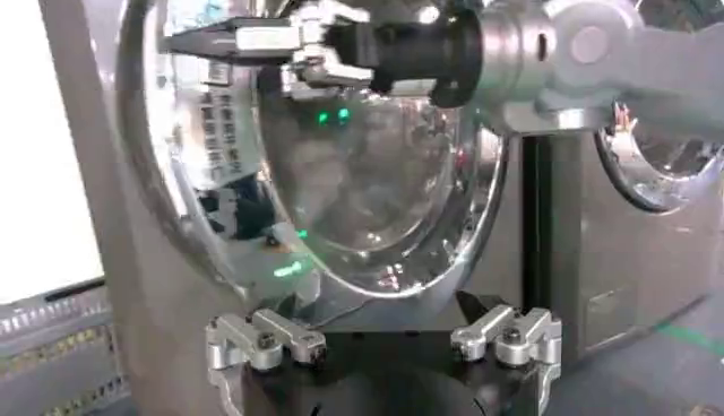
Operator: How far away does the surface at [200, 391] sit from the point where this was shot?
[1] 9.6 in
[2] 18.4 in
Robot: 2
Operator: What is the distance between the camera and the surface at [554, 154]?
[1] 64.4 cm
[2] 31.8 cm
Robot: 1
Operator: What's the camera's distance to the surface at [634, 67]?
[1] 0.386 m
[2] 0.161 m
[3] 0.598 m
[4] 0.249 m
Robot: 4
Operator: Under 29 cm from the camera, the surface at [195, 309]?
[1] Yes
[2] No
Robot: 2
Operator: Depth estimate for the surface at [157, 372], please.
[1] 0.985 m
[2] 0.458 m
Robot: 2
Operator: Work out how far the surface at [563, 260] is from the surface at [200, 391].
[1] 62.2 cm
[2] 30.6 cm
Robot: 1
